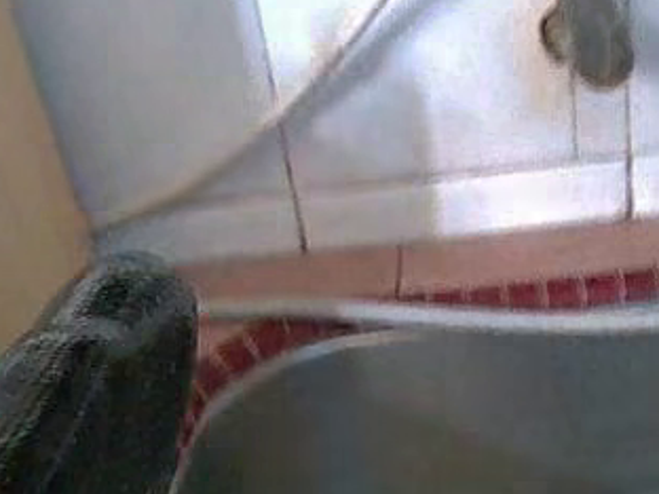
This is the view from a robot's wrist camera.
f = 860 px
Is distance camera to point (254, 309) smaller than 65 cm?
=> Yes
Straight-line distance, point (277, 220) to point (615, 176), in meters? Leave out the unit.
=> 0.199
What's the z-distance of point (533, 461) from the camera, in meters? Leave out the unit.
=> 0.458
